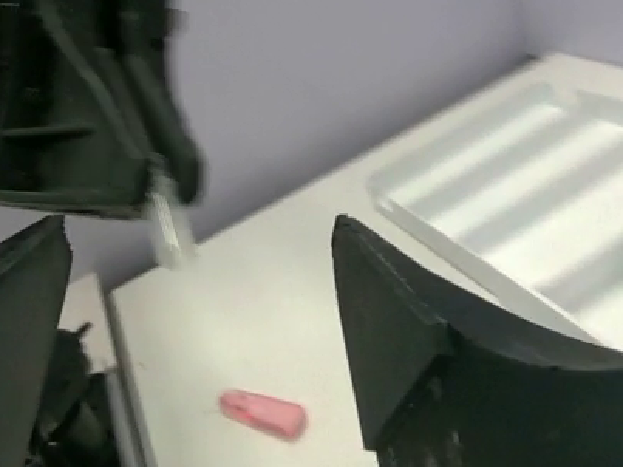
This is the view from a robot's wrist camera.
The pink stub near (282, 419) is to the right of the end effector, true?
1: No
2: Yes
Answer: 2
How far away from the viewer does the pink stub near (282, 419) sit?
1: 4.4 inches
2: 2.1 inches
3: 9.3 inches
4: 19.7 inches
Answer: 4
